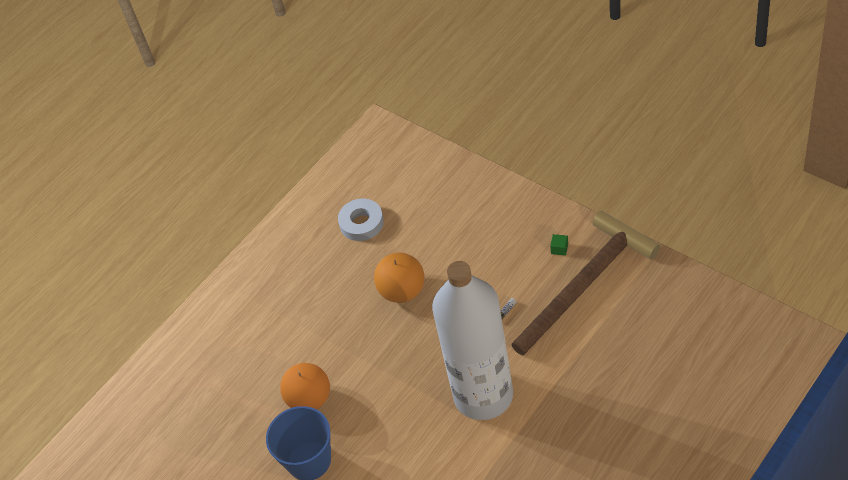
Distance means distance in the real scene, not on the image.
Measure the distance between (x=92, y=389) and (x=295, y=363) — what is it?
1150mm

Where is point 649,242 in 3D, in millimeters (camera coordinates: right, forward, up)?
(343, 2030, -4)

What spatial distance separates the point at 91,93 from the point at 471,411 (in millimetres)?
2038

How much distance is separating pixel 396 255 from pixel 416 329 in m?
0.116

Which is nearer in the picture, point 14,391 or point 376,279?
point 376,279

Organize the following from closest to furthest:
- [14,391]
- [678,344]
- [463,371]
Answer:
[463,371] → [678,344] → [14,391]

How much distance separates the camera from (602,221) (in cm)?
206.8

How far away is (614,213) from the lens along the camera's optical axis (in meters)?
3.110

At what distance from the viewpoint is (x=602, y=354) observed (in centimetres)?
195.5

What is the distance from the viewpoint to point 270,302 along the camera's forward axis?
6.863 ft

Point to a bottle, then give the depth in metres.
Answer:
(473,344), 1.755 metres

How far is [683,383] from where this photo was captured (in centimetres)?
190.8

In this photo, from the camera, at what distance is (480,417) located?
6.270ft

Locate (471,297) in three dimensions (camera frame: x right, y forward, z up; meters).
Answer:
(0.061, 1.713, -0.074)

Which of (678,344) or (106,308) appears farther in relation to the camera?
(106,308)

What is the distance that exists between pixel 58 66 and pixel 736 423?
242.0cm

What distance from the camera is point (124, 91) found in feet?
11.717

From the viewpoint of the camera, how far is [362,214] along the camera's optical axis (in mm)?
2169
